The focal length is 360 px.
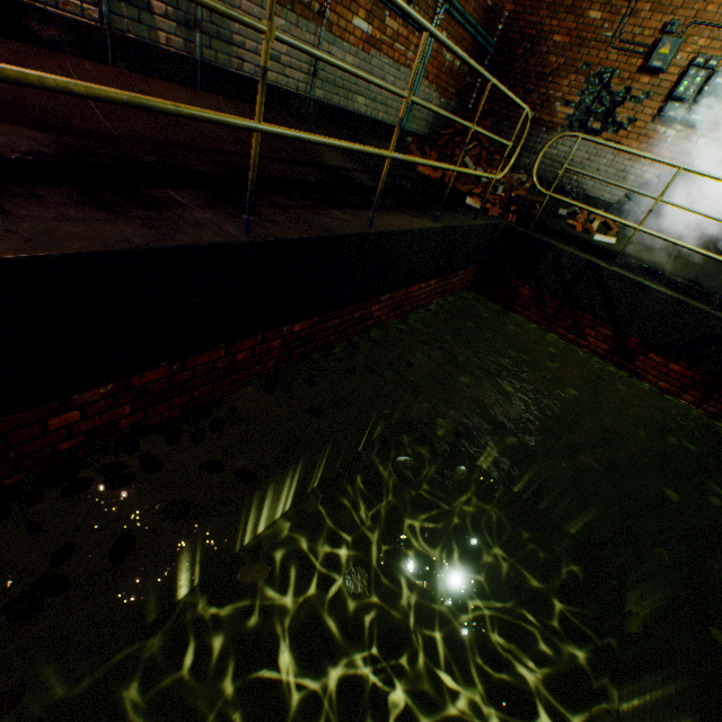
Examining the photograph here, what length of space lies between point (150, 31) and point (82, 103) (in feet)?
3.64

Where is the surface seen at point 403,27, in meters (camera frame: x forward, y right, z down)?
(5.02, 0.59, -4.64)

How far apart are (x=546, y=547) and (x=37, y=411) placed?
7.56m

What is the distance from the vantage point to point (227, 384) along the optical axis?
2713 mm

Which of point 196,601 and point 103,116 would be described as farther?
point 196,601

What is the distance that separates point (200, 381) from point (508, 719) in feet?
18.7

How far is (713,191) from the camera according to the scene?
5.63 meters

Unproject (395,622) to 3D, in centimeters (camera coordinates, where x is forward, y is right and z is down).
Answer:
(535, 51, 387)

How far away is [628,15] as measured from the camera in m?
5.72

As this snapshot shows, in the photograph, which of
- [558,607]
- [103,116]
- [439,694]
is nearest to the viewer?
[103,116]

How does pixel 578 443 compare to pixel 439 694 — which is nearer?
pixel 439 694

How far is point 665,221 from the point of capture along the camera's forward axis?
6125mm

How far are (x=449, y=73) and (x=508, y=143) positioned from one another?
3196 millimetres

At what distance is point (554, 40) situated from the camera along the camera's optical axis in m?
6.34

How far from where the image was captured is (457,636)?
5.40 meters

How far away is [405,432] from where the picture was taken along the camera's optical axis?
7816 millimetres

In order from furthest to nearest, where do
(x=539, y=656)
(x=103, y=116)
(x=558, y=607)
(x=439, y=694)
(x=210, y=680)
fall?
1. (x=558, y=607)
2. (x=539, y=656)
3. (x=439, y=694)
4. (x=210, y=680)
5. (x=103, y=116)

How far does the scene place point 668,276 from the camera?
5305 mm

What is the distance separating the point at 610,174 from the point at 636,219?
3.06ft

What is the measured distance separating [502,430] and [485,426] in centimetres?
32

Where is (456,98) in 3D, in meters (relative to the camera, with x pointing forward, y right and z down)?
(6.93, 1.83, -5.03)

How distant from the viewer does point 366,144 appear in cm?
521
